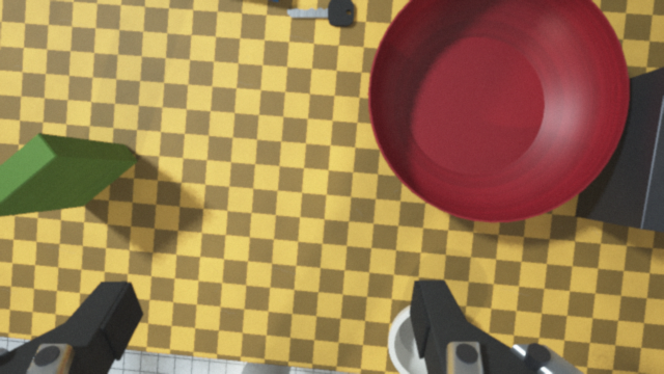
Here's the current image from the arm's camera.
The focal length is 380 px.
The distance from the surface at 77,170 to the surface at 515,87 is 318 millimetres.
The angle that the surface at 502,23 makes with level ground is 35 deg.
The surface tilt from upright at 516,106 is 90 deg.
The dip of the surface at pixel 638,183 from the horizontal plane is 90 deg.
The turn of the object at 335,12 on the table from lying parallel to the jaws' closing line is 2 deg.
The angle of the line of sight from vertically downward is 3 deg.
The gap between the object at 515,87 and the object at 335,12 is 44 millimetres.
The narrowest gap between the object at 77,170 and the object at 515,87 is 187 millimetres.
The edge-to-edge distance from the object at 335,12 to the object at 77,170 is 168 millimetres.
